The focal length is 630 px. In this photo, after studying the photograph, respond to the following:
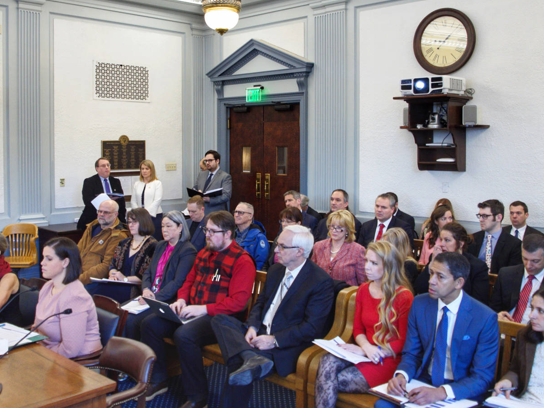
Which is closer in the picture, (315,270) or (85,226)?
(315,270)

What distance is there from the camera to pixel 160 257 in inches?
202

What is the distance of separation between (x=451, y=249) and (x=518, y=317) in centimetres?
82

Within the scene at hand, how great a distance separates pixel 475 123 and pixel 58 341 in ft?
14.7

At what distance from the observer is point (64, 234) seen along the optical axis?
7730 mm

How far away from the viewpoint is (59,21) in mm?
8173

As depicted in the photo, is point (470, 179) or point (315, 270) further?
point (470, 179)

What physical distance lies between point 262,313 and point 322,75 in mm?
4390

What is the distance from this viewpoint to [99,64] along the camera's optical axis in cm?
854

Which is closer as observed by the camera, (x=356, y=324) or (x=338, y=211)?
(x=356, y=324)

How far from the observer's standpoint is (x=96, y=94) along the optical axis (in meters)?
8.52

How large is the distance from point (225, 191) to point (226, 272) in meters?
3.68

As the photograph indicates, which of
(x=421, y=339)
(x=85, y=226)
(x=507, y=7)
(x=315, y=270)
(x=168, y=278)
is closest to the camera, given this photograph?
(x=421, y=339)

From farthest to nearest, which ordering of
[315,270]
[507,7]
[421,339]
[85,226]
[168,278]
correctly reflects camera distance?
[85,226], [507,7], [168,278], [315,270], [421,339]

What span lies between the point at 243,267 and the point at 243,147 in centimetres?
478

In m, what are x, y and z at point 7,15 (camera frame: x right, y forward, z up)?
(-3.13, 7.72, 2.23)

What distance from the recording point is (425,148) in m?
6.62

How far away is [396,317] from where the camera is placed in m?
3.52

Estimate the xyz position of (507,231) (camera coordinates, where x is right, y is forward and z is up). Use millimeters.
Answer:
(2167, 5699, -256)

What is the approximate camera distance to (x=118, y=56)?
868 cm

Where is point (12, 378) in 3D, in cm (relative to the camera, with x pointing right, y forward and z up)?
(-112, 281, -76)

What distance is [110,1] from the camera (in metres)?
8.55

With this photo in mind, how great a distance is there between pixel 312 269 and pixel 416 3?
4.08m
